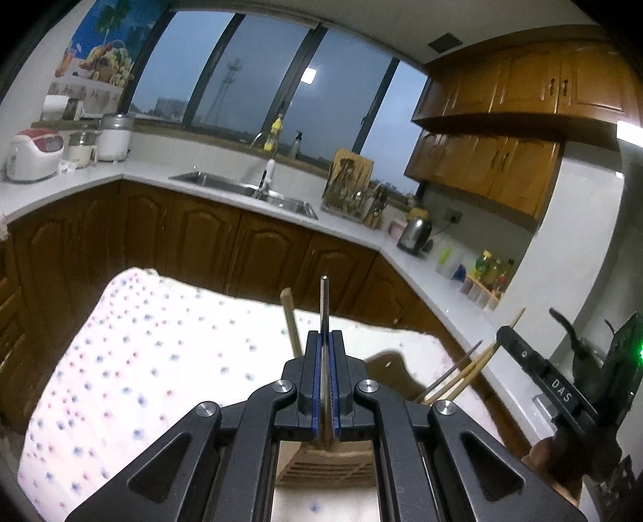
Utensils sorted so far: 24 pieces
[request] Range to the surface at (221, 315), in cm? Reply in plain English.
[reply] It's 46.4 cm away.
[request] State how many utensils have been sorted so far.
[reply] 24 pieces
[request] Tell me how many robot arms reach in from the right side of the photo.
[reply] One
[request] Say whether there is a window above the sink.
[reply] Yes, there is.
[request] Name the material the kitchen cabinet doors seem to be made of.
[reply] Wood
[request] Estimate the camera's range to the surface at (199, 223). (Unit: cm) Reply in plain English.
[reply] Somewhere near 119.6 cm.
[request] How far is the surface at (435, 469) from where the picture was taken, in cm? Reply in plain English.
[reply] 5.0 cm or so.
